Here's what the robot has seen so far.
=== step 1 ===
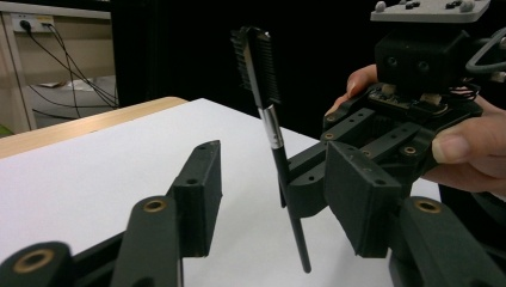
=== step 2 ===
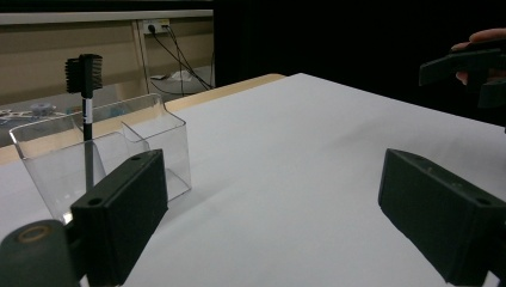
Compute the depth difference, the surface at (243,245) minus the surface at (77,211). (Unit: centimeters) 18.4 cm
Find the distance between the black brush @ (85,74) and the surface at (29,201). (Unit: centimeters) 19.8 cm
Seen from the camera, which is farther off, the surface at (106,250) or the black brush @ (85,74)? the black brush @ (85,74)
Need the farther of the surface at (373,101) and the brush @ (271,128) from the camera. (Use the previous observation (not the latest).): the surface at (373,101)
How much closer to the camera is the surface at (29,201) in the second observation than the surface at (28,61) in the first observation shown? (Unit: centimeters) 95.3 cm
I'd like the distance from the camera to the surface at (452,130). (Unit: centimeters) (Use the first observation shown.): 13.6 cm
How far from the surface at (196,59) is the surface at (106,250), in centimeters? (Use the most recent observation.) 184.9 cm
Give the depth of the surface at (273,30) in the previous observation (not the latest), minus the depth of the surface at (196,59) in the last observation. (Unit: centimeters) -72.6 cm
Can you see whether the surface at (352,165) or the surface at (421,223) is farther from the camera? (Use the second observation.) the surface at (352,165)
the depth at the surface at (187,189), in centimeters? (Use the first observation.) 7.3 cm
